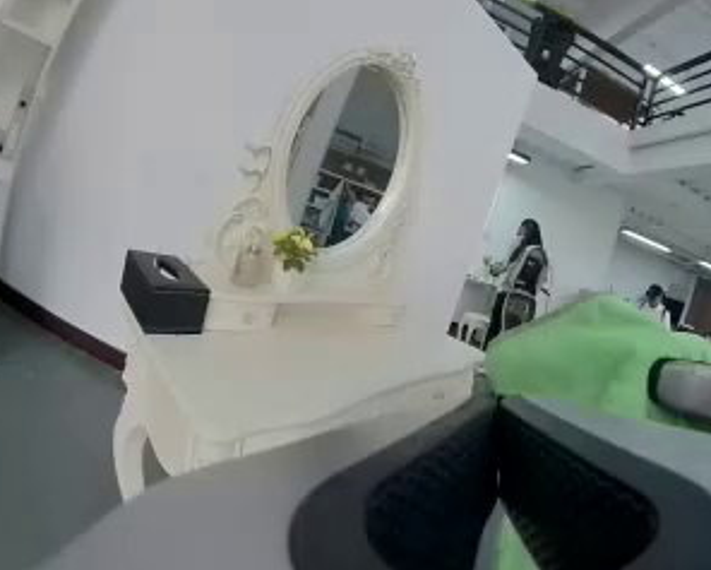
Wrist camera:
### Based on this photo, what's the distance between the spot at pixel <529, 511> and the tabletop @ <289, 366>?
roughly 760mm

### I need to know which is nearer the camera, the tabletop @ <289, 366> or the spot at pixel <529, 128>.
the tabletop @ <289, 366>

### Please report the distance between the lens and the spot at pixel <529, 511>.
roughly 72mm

